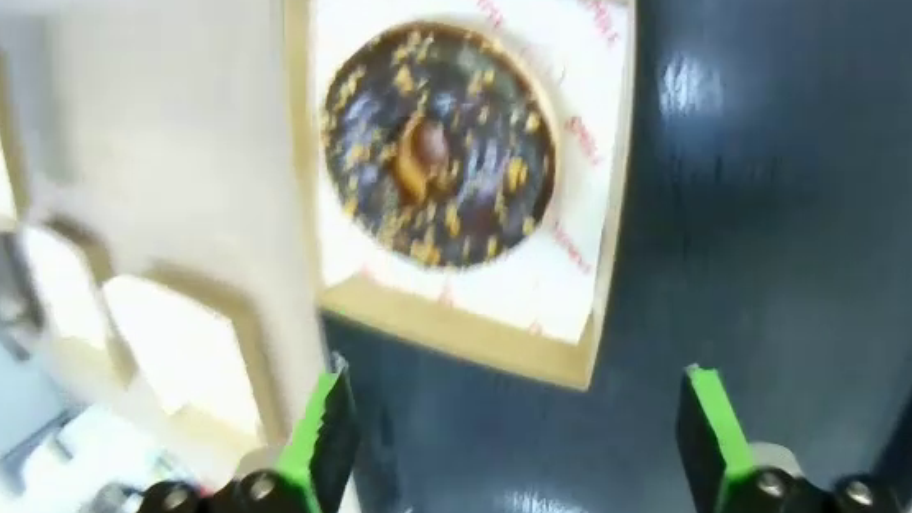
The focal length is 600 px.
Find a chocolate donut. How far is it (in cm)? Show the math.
Location: (434, 130)
Opposite edges: (374, 40), (501, 252)
Size in pixels = sqrt((501 - 374)**2 + (252 - 40)**2) = 247 px
Physical size ~ 8.8 cm
Depth = focal length * physical size / size in pixels = 600 * 8.8 / 247 = 21.4 cm
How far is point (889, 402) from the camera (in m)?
0.20
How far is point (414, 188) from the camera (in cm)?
21.4
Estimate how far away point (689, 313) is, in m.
0.23
